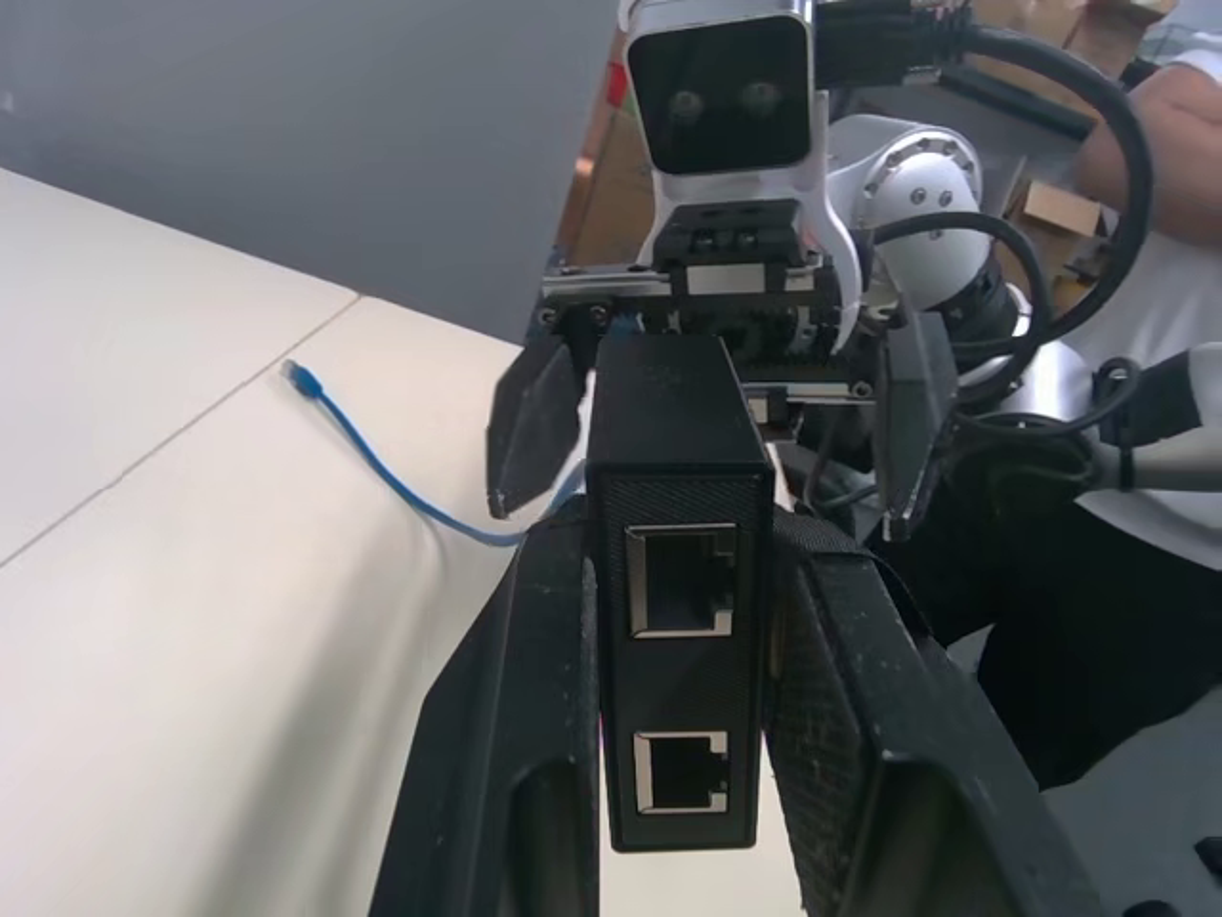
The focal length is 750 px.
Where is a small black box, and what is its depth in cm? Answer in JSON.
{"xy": [676, 469], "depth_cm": 8.0}
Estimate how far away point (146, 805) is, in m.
0.232
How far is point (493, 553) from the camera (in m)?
0.400
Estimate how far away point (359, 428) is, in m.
0.456
